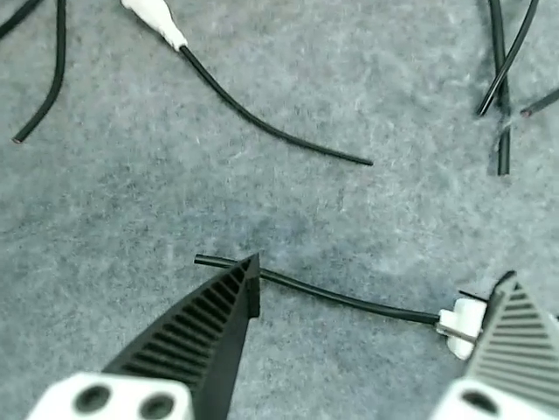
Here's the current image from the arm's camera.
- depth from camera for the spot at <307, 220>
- Relative to the camera, the spot at <307, 220> sits at a depth of 8.3 in.
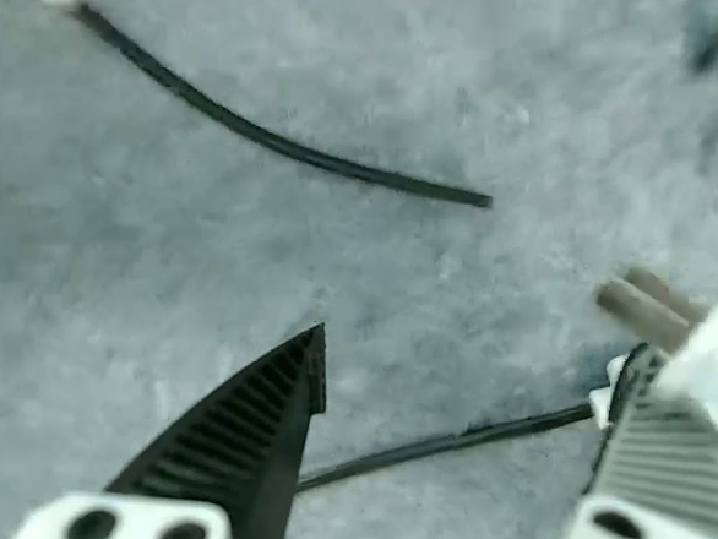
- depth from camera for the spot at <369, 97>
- Relative to the camera, the spot at <369, 97> sits at a depth of 5.9 in.
